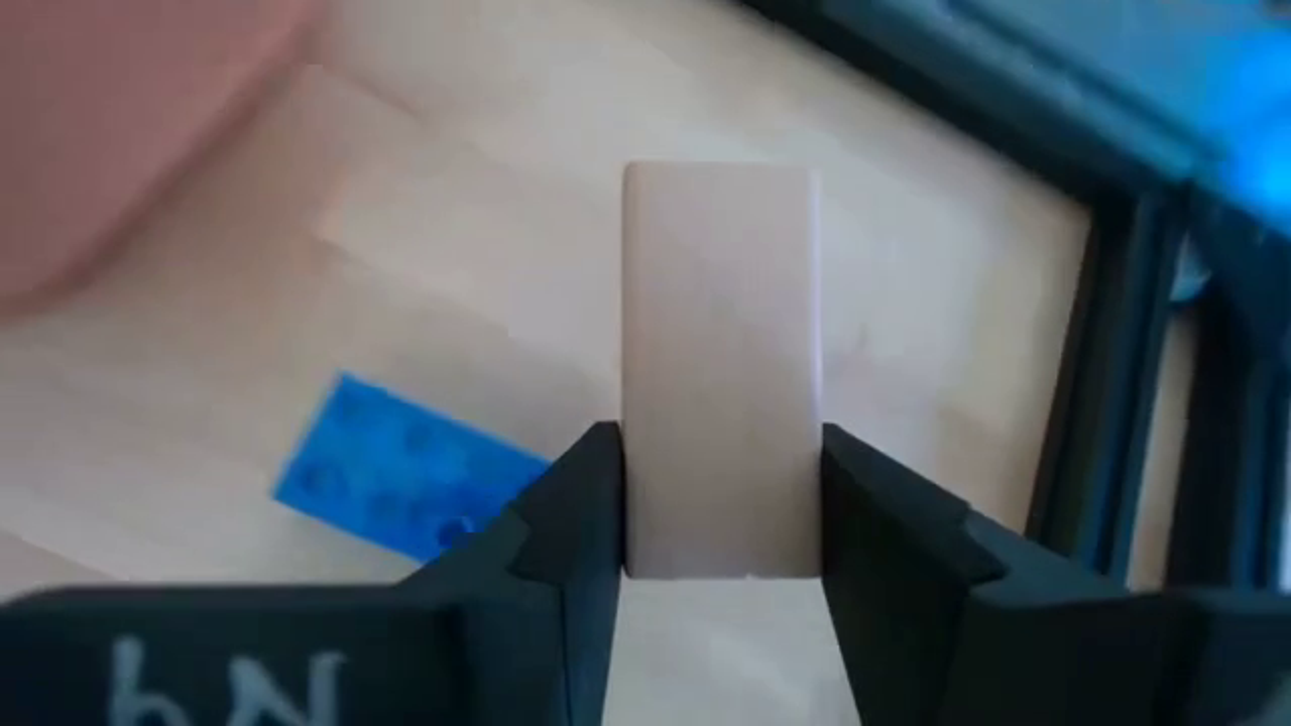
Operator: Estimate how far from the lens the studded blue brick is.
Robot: Approximately 5.8 inches
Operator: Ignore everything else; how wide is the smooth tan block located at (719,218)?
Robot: Approximately 1.1 inches
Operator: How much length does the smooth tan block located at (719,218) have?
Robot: Approximately 2.3 inches
